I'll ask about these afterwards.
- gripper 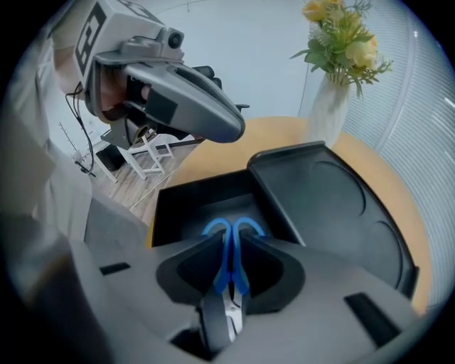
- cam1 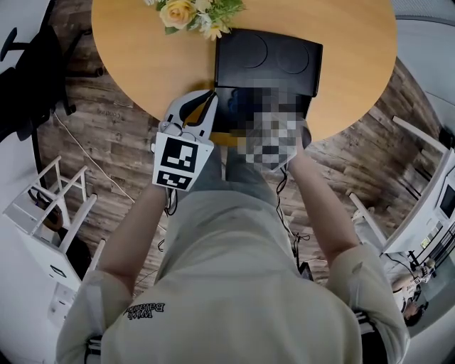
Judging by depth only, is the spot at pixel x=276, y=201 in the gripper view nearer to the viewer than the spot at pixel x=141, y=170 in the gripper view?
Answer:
yes
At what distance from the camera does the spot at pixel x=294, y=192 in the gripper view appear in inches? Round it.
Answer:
The depth is 4 inches.
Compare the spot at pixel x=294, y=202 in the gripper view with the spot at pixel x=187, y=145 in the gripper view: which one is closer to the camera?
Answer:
Going with the spot at pixel x=294, y=202 in the gripper view.
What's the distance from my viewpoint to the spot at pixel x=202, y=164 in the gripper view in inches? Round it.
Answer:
About 9 inches.
